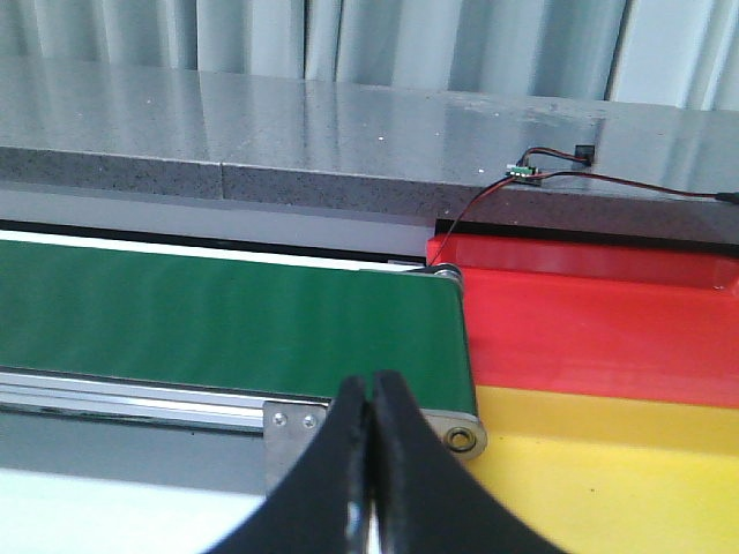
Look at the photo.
Prompt: the yellow tray at (602, 472) vs the red tray at (589, 317), which is further away
Use a full sentence.
Response: Of the yellow tray at (602, 472) and the red tray at (589, 317), the one with the larger depth is the red tray.

Prompt: point (308, 416) vs the wired sensor at (522, 172), which is further away
Use a full sentence.
Response: Of point (308, 416) and the wired sensor at (522, 172), the one with the larger depth is the wired sensor at (522, 172).

Prompt: point (28, 423) vs point (389, 157), which is further away
Use a full sentence.
Response: Of point (28, 423) and point (389, 157), the one with the larger depth is point (389, 157).

